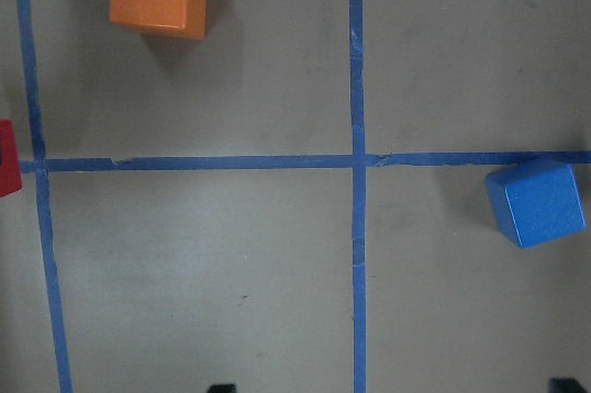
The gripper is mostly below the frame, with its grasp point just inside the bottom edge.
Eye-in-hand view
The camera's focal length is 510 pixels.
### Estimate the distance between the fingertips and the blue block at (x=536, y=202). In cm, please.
23.2

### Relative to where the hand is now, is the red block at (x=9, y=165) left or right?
left

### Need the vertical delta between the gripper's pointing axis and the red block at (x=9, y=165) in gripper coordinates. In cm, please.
up: 6.6

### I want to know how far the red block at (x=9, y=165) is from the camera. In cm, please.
34.4

